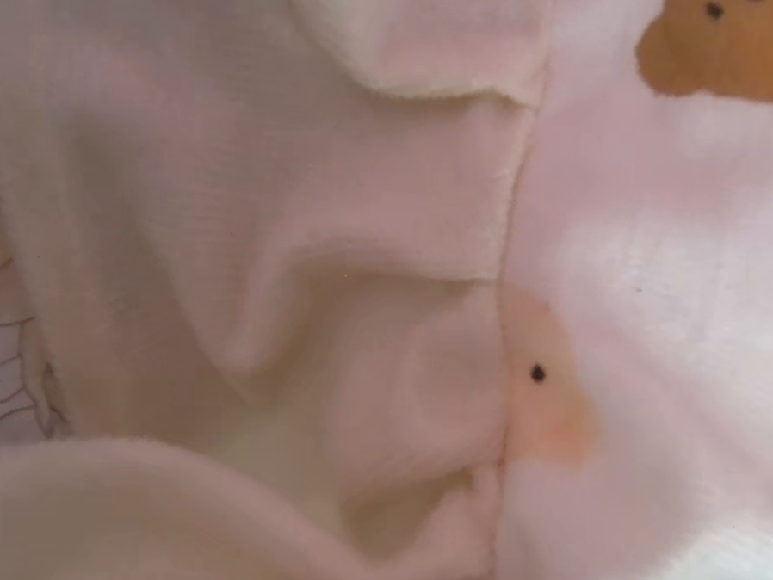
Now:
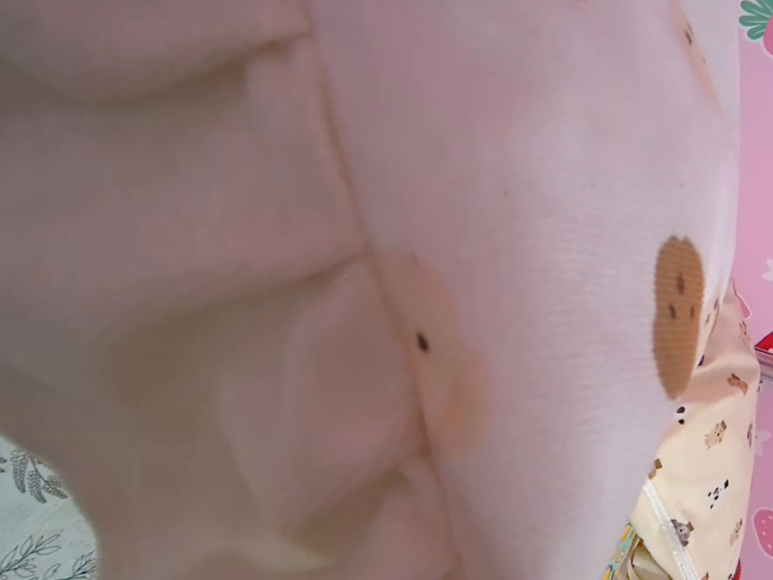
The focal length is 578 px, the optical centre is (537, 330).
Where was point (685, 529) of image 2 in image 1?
out of view
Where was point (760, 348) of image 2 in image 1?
out of view
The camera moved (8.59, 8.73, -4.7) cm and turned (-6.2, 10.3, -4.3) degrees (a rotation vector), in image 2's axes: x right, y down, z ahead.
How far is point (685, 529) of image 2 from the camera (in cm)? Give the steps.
Same point in image 1: out of view, so can't triangulate
Depth by eye: about 59.0 cm
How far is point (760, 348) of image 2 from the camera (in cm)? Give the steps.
Same point in image 1: out of view, so can't triangulate
Depth by eye: about 97.4 cm
